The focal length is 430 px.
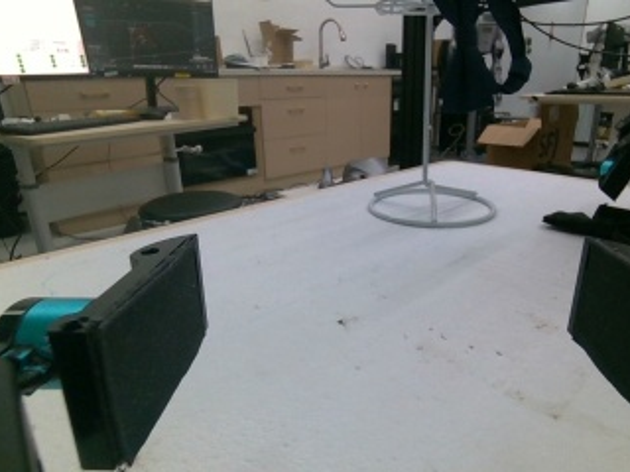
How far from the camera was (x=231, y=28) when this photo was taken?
2992 mm

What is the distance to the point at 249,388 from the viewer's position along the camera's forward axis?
20.4cm

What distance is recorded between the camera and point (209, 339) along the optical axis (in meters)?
0.245

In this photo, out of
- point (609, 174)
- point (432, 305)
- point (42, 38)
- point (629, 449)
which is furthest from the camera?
point (42, 38)

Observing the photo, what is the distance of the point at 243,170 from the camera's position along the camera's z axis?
303.6 cm

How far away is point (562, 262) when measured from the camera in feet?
1.041

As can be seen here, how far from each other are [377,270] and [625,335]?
0.805 ft

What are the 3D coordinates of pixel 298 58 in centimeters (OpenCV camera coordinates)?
(-12.4, -137.8, 331.4)

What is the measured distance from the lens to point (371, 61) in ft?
11.974

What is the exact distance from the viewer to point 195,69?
1944 mm

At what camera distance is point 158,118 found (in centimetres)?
165.3

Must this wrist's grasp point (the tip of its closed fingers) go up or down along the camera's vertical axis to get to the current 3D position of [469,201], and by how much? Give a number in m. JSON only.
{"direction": "up", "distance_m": 0.047}

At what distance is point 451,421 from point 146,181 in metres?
1.986

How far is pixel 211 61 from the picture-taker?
6.504 feet

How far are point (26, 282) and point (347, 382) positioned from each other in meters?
0.262

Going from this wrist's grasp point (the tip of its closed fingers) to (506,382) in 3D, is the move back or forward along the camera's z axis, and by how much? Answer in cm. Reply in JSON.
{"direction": "forward", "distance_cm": 8.3}

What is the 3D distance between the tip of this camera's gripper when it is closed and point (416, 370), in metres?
0.117

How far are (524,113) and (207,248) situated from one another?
368.4 centimetres

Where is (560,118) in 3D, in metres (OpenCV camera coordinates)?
(1.326, -0.634, 2.211)

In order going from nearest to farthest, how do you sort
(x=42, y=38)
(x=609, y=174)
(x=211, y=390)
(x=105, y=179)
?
(x=211, y=390) → (x=609, y=174) → (x=42, y=38) → (x=105, y=179)

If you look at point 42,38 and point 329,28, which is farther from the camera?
point 329,28

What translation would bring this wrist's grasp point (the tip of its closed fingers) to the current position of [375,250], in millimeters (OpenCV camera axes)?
(33, 5, 244)

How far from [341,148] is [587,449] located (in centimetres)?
329.8

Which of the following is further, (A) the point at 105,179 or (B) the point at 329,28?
(B) the point at 329,28

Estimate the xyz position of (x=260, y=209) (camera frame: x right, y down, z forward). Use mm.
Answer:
(-59, -30, 482)

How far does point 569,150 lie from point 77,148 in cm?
264.8

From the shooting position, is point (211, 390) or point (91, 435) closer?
point (91, 435)
